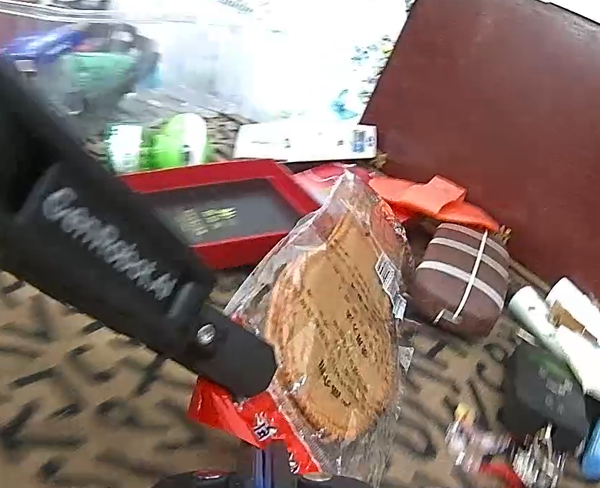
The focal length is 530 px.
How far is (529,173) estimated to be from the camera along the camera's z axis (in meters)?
0.428

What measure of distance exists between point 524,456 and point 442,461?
47mm

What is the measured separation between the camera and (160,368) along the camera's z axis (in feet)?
0.759

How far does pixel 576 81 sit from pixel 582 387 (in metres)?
0.259

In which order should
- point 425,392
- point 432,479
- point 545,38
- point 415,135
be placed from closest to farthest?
point 432,479
point 425,392
point 545,38
point 415,135

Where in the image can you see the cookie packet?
(336, 315)

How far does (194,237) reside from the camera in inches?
12.95

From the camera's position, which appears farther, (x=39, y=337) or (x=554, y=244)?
(x=554, y=244)

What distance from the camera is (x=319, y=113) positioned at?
1.879ft

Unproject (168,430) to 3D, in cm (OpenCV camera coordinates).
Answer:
(-5.3, 7.4, 20.0)

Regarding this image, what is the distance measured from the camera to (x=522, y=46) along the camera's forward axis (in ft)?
1.364

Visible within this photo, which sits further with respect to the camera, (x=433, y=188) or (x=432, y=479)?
(x=433, y=188)

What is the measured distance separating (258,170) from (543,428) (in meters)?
0.272

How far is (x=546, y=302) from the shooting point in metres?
0.394

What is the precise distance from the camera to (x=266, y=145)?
1.519 feet

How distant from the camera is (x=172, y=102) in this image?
0.580 m

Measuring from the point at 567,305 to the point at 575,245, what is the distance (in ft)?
0.201

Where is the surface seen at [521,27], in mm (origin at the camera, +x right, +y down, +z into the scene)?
(194, -197, 414)
